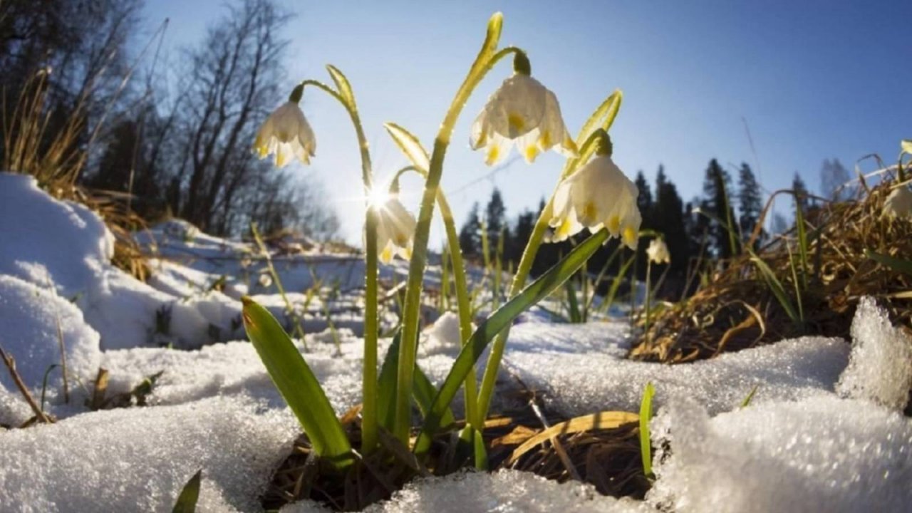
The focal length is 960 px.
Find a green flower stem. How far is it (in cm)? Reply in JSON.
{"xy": [422, 226], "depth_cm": 30.2}
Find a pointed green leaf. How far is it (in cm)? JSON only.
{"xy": [501, 324], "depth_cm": 29.6}
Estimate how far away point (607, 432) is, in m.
0.32
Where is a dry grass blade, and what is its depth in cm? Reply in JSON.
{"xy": [576, 428], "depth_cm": 31.7}
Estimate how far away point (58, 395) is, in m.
0.42
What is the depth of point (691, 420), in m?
0.23
